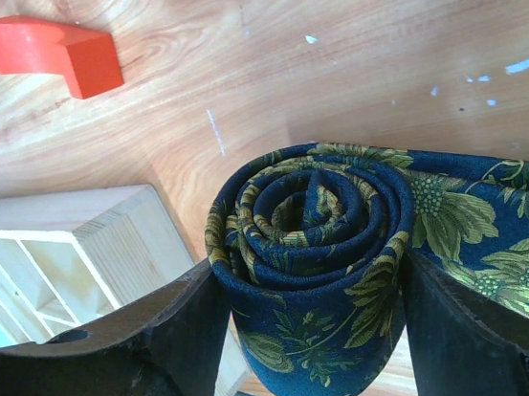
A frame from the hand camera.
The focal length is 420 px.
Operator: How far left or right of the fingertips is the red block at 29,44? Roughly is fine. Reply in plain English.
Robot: With respect to the gripper tips, the lateral displacement of the red block at 29,44 is 148 mm to the left.
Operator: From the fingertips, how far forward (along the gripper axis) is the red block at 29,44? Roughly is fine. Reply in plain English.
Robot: Along the gripper's pointing direction, the red block at 29,44 lies ahead of the fingertips by 116 mm.
